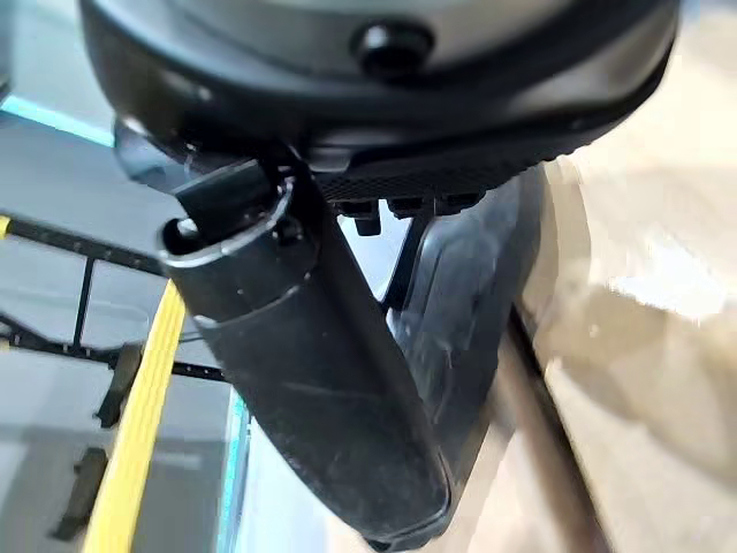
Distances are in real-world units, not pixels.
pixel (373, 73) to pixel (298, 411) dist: 5.6 centimeters
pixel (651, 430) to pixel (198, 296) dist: 20.9 centimeters
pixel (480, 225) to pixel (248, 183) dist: 20.4 centimeters
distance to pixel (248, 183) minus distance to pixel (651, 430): -11.6 centimeters
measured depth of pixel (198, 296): 5.4 centimeters
